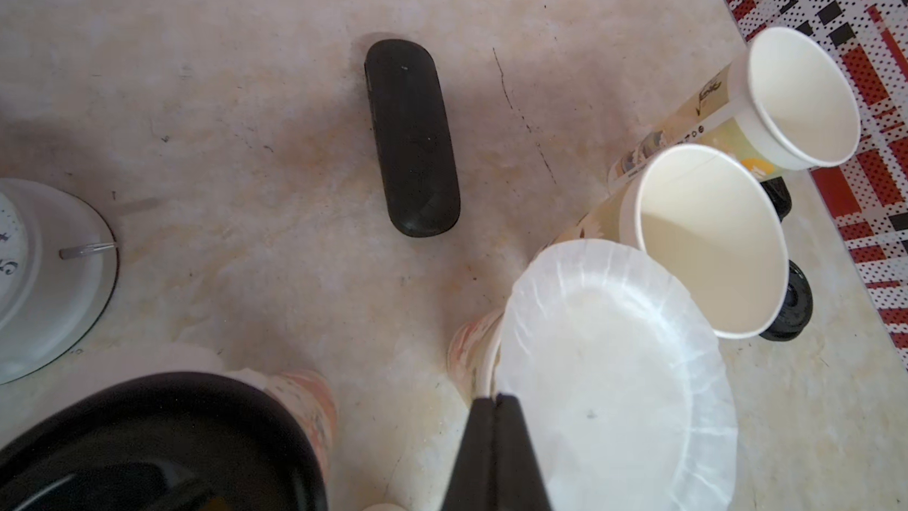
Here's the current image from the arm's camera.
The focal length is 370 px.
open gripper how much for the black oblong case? ~5.9cm.
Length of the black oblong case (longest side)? ~15.9cm.
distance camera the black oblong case ~29.6cm.
